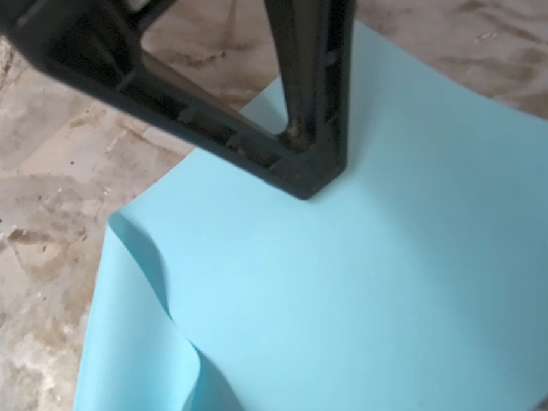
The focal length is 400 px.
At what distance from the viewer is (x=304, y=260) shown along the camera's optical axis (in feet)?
0.361

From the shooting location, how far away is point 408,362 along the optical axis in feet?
0.328

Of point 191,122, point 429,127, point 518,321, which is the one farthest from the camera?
point 429,127

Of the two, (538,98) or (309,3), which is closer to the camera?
(309,3)

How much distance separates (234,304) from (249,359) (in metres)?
0.014

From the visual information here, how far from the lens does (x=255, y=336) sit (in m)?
0.103

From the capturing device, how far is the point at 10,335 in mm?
105

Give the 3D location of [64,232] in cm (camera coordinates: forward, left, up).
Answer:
(11.7, 6.7, -0.8)

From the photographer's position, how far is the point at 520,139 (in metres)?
0.121

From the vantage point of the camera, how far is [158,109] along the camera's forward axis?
0.074m

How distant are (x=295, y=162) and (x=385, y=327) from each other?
43 mm

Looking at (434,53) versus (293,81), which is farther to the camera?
(434,53)

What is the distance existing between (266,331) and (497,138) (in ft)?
0.247

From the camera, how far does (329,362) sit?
0.100 metres

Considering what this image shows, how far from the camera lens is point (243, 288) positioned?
108 mm

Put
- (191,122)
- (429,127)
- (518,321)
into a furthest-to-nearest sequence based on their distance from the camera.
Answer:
1. (429,127)
2. (518,321)
3. (191,122)

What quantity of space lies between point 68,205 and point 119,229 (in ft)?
0.073

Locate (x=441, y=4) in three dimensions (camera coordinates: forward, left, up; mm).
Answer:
(142, -48, 57)

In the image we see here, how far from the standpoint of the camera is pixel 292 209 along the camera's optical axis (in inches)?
4.55

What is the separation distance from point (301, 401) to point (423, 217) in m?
0.053

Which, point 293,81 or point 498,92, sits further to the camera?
point 498,92

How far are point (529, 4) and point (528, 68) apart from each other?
2.1 cm

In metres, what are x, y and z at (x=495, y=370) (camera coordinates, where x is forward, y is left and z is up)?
(0.100, -0.046, -0.034)
